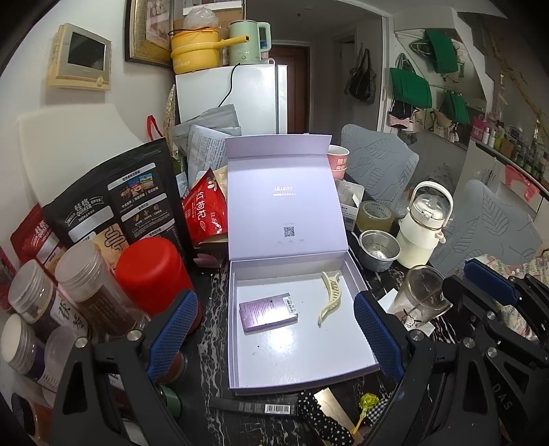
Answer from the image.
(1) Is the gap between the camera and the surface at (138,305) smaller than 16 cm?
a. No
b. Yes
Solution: a
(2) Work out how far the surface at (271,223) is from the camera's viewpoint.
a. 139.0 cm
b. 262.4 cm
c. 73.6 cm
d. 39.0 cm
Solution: d
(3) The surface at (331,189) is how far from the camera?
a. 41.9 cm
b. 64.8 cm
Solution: a
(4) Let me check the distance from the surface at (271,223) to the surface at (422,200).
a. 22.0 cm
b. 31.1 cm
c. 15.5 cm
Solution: b
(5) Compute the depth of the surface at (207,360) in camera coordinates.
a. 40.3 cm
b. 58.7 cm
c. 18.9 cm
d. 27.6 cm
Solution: d
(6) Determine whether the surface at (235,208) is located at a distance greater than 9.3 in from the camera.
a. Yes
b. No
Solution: a
